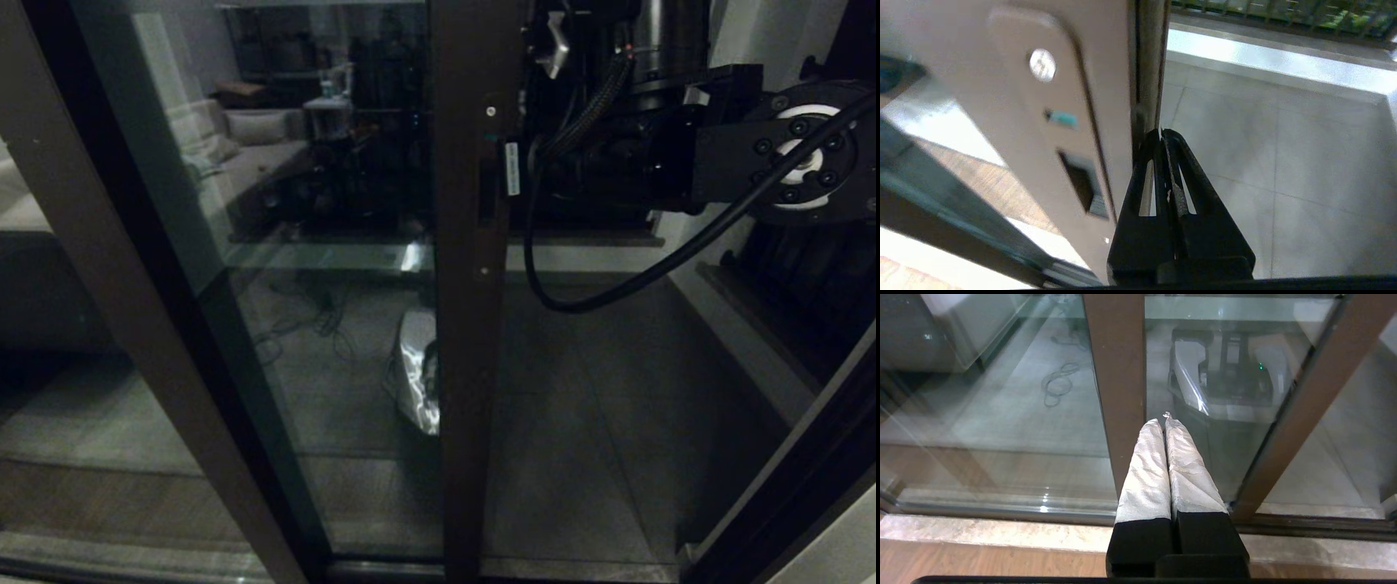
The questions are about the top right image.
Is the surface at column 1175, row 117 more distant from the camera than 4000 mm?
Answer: nope
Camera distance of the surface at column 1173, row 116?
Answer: Depth: 155.1 cm.
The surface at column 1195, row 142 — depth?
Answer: Roughly 145.7 cm from the viewpoint.
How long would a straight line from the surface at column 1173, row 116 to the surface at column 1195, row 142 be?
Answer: It's about 20.8 cm.
